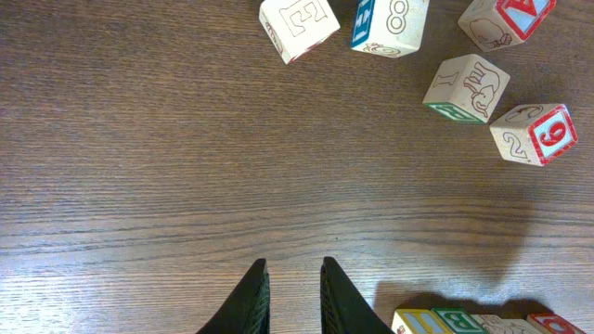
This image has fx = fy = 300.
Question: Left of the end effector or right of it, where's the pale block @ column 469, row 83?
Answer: Right.

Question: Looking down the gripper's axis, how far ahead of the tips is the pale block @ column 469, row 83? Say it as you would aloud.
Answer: Eleven centimetres.

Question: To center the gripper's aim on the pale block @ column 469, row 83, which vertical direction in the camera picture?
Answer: Up.

